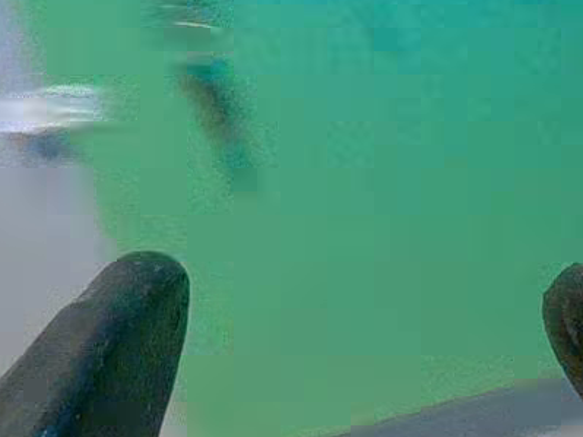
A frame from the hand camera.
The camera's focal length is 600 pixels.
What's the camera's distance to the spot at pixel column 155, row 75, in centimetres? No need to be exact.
Looks like 33 centimetres.
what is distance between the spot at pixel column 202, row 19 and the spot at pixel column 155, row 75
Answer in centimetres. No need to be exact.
Estimated: 4 centimetres.
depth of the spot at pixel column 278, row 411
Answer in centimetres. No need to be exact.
Close to 40 centimetres.
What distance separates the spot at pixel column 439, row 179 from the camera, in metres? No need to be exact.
Approximately 0.35 metres.
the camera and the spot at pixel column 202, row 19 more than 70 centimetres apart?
no
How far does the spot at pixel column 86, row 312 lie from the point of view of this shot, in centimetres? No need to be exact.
Looks like 8 centimetres.
